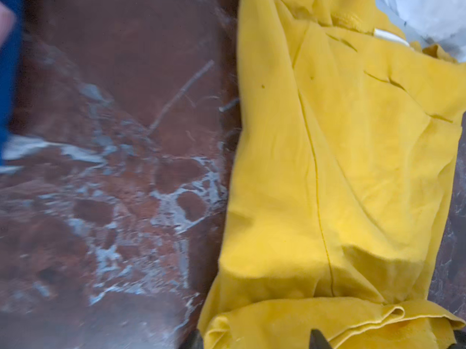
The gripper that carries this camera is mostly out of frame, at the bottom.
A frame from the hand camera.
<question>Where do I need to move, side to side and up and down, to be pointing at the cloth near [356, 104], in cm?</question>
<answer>7.7 cm right, then 6.6 cm up</answer>
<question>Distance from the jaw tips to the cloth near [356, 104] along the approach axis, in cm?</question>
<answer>13.0 cm</answer>
